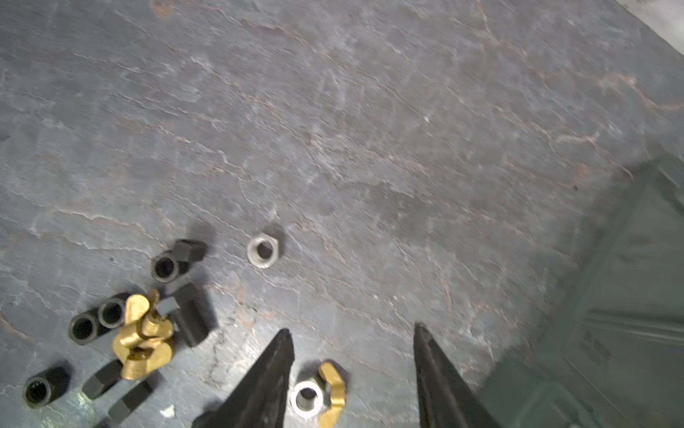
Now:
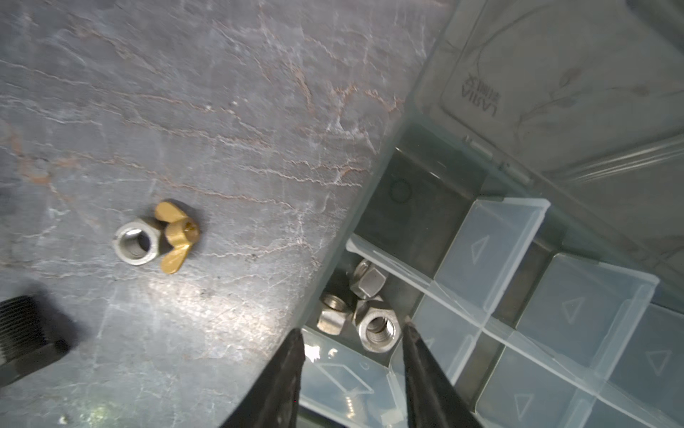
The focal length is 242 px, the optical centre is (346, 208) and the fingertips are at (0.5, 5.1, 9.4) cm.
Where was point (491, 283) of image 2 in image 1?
out of view
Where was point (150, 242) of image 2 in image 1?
[316, 399]
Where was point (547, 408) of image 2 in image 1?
out of view
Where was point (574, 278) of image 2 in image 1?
out of view
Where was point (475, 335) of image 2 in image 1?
out of view
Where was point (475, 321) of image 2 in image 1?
out of view
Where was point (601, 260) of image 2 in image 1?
out of view
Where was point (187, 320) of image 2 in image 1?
out of view
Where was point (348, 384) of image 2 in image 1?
out of view
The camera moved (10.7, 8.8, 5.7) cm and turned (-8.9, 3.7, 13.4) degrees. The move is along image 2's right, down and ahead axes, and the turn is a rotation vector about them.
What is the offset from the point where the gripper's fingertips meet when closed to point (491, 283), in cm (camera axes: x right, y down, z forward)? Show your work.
Match in image 1: out of view, so can't triangulate
Estimated depth ≈ 12.0 cm
Right of the camera ≈ 7.2 cm
Down from the camera ≈ 3.5 cm
Offset = (right, down, depth) − fingertips = (7.2, 3.5, 12.0) − (0.5, 5.1, 9.4) = (6.7, -1.6, 2.6) cm
Between the fingers? no
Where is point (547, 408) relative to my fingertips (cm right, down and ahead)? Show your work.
Match in image 1: out of view, so can't triangulate
Estimated depth ≈ 13.7 cm
Right of the camera ≈ 11.4 cm
Down from the camera ≈ 10.6 cm
Offset = (right, down, depth) − fingertips = (11.4, 10.6, 13.7) − (0.5, 5.1, 9.4) = (10.9, 5.5, 4.3) cm
Between the fingers? no
